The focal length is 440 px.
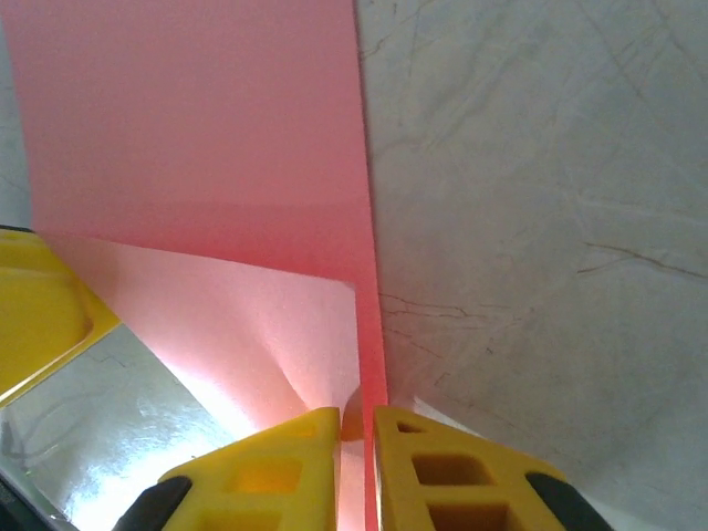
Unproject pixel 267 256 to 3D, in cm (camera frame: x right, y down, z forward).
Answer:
(-2.1, -0.3, 11.2)

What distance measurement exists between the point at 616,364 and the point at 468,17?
65 millimetres

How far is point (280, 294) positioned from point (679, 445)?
87 mm

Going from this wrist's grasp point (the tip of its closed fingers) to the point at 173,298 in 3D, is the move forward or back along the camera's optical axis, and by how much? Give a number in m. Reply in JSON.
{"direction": "forward", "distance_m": 0.041}

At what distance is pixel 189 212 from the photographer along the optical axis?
4.86 inches

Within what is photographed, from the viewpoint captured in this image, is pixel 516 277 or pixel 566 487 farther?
pixel 516 277

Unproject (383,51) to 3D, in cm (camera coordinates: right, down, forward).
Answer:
(0.7, -4.2, 8.3)

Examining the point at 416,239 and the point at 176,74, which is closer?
the point at 416,239

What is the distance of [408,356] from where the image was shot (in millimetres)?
99

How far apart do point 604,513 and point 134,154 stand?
15.0cm

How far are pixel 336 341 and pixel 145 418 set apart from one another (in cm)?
12.0

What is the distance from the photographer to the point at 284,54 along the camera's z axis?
9.5cm

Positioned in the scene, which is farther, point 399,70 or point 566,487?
point 399,70

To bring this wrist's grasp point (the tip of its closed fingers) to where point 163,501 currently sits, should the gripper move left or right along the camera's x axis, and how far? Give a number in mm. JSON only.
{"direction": "left", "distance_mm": 26}

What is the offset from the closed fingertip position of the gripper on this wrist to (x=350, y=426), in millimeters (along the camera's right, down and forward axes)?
(-1, 6, 18)

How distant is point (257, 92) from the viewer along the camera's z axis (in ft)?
0.333

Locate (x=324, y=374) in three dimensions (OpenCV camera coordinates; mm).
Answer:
(-6, 28, 112)

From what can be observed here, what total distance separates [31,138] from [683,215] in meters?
0.205

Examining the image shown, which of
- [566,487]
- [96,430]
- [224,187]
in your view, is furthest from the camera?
[96,430]

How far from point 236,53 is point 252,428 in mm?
107

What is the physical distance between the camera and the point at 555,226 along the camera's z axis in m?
0.075

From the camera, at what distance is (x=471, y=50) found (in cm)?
7.5

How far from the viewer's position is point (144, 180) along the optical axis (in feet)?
0.434

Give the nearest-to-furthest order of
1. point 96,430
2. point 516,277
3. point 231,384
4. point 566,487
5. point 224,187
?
point 566,487 → point 516,277 → point 224,187 → point 231,384 → point 96,430

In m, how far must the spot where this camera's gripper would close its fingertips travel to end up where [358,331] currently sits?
0.023

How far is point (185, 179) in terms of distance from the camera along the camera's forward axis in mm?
122

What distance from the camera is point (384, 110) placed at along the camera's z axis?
0.086 m
